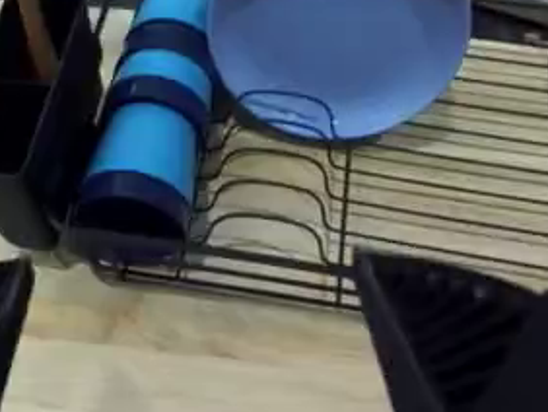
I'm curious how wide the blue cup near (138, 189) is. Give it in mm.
66
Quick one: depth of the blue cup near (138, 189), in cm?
43.2
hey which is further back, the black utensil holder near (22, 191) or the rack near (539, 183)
rack
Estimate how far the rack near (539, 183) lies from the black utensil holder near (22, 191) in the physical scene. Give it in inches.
15.2
